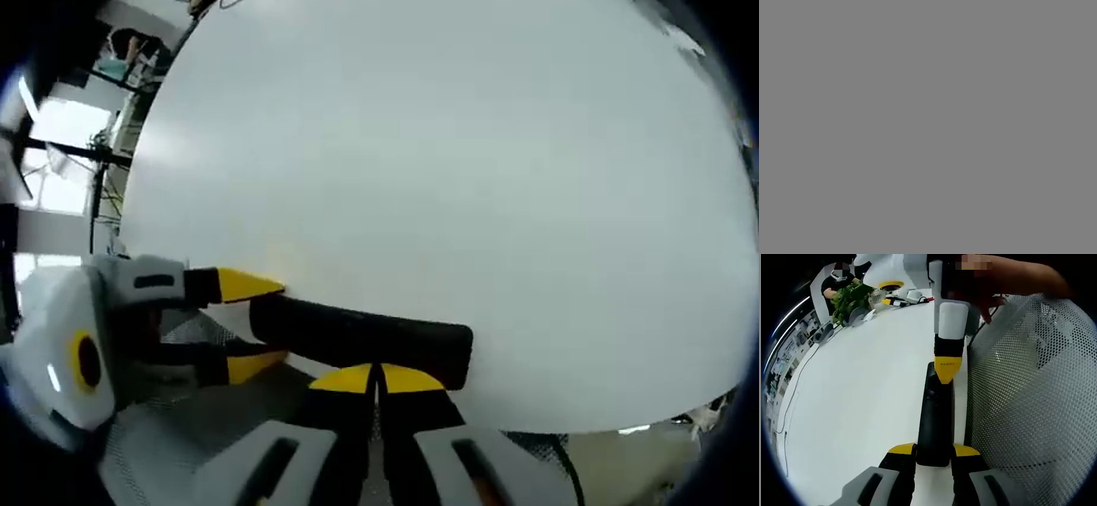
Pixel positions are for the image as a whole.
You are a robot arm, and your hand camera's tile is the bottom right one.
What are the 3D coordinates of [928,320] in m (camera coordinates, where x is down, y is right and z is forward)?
(-0.212, -0.019, 0.302)

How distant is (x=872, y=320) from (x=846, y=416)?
42.6cm

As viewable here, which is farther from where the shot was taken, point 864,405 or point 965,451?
point 864,405

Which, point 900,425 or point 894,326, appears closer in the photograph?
point 900,425

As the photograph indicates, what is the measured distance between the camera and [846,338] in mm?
299

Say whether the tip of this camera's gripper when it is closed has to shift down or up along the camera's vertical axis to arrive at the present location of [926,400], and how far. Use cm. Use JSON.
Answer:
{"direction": "up", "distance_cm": 3.5}

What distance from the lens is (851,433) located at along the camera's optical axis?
124 mm

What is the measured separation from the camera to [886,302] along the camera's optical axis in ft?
1.228

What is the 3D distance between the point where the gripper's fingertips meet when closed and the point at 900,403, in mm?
60

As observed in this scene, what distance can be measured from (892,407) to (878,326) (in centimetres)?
33.0

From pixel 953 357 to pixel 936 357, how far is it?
1.6 cm

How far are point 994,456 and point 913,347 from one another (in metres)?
0.231

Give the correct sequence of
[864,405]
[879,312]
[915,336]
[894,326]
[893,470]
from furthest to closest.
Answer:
1. [879,312]
2. [894,326]
3. [915,336]
4. [864,405]
5. [893,470]

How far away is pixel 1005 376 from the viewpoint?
4.41 inches

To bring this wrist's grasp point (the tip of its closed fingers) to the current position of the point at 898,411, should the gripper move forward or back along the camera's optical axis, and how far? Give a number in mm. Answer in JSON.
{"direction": "forward", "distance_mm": 21}

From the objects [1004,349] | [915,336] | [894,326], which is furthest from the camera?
[894,326]

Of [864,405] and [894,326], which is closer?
[864,405]

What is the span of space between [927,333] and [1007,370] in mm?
210

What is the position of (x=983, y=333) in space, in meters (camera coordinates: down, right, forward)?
(-0.098, 0.089, 0.169)

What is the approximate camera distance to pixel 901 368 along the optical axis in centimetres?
18.9

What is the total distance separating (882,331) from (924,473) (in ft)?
1.165

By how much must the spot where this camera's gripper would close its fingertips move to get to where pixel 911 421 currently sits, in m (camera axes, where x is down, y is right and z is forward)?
(-0.007, -0.027, 0.014)

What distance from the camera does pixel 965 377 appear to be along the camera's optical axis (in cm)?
17.2

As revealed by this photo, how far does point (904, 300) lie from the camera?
0.414 meters

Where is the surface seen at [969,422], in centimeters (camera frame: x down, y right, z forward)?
(4.6, 4.7, 13.8)

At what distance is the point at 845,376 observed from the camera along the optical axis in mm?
188

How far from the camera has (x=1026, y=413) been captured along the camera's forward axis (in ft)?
0.246
